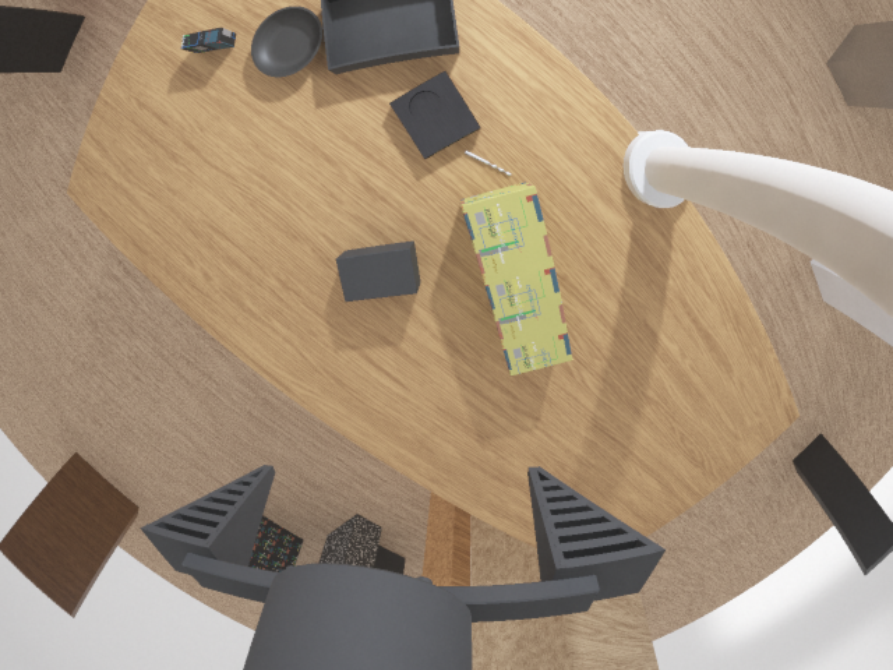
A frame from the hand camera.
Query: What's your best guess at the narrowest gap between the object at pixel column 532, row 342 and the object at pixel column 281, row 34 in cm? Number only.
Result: 23
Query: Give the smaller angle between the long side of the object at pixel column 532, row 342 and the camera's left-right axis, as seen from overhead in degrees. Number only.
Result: 73
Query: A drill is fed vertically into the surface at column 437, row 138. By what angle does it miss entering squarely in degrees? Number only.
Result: 0
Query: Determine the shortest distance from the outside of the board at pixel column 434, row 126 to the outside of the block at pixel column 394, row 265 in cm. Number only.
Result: 9
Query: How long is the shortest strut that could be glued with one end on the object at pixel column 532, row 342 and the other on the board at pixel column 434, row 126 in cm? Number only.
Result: 6
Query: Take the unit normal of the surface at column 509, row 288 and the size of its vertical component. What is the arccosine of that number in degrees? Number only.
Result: 0
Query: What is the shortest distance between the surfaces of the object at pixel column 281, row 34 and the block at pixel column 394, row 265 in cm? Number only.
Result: 22
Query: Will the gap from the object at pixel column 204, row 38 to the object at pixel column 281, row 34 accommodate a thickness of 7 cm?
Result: no
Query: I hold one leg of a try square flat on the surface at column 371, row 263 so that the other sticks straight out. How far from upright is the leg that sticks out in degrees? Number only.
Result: 0
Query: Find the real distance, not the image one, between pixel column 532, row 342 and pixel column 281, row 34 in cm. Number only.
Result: 46
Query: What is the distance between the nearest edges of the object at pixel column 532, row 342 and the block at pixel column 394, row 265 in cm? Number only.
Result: 6
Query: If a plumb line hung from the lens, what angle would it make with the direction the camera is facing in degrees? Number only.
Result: 26
